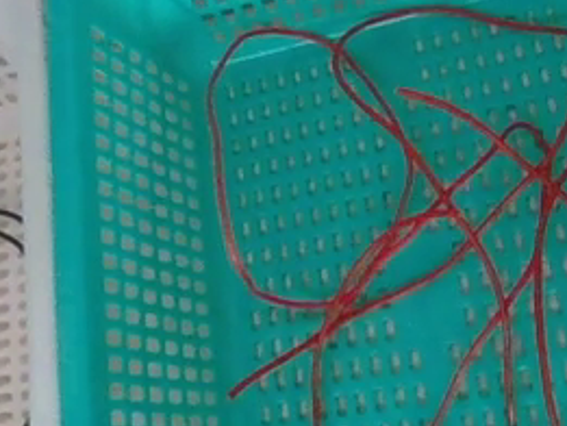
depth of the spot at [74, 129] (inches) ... 14
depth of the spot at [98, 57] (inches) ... 15
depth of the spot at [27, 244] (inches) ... 13
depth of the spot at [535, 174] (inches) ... 15
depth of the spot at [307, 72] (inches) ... 17
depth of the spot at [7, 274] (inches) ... 18
